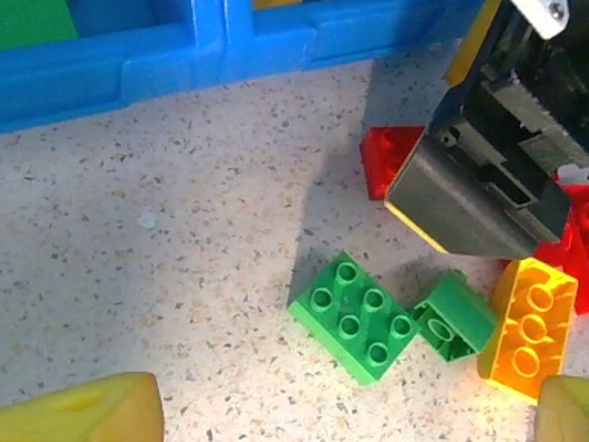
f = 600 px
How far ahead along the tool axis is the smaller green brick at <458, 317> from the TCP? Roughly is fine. Estimated 13 centimeters.
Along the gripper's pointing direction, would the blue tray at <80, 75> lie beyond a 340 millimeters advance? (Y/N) N.
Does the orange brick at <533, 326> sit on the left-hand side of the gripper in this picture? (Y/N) N.
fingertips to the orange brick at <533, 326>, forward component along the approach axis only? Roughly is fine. I'd say 15 centimeters.
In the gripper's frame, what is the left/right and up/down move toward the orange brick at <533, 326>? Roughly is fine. The sideways and vertical offset from the gripper's axis to the orange brick at <533, 326> is 8 centimeters right and 11 centimeters down.
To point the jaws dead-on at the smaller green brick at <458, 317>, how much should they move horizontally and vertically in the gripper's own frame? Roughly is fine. It's 5 centimeters right and 9 centimeters down in the gripper's frame.
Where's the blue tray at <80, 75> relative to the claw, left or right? Left, no doubt.
